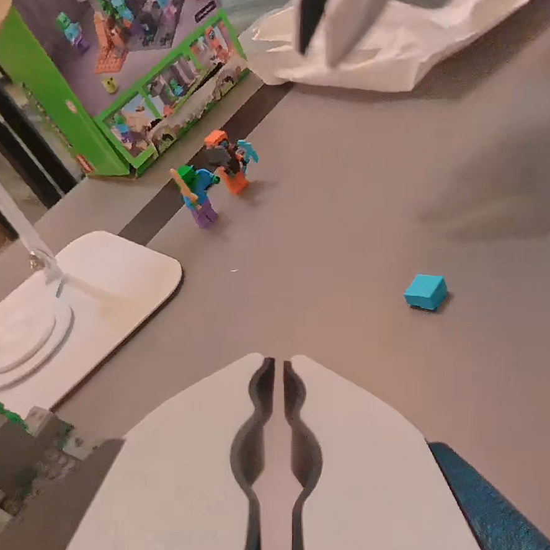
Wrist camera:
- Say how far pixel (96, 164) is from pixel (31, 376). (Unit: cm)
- The distance is about 26.8 centimeters.
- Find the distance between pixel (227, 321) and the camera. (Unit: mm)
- It's about 300 millimeters away.
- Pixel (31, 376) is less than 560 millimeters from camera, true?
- Yes.
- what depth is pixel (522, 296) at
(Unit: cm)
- Maybe 23.0 centimeters.
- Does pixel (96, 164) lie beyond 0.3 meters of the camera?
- Yes.
